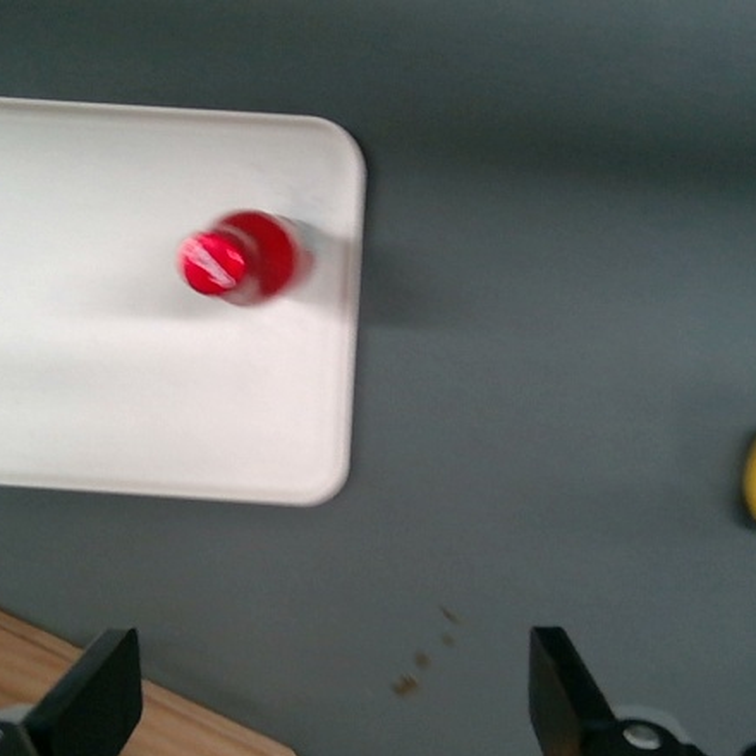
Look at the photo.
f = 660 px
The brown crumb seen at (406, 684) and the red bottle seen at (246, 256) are 39.3 centimeters apart.
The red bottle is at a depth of 29.1 centimeters.
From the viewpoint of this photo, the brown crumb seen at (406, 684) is 54.1 centimeters away.
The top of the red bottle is 17.9 centimeters above the table.
